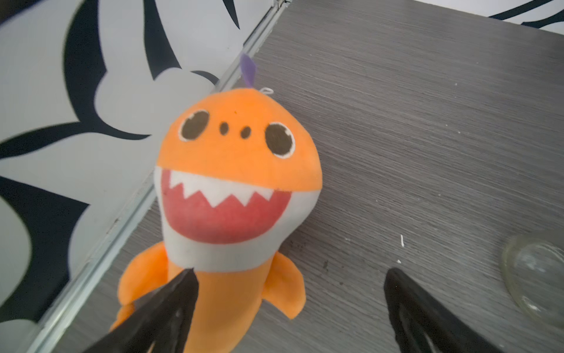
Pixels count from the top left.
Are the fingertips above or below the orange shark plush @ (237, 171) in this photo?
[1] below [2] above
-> 1
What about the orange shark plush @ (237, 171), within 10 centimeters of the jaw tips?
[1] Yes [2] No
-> 1
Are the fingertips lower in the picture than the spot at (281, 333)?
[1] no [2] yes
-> 1
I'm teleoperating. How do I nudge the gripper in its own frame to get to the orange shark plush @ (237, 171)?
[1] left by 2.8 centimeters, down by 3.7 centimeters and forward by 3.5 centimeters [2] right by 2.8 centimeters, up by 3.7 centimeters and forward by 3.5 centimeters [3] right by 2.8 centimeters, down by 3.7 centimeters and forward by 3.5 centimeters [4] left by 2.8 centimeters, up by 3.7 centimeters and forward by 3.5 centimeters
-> 4
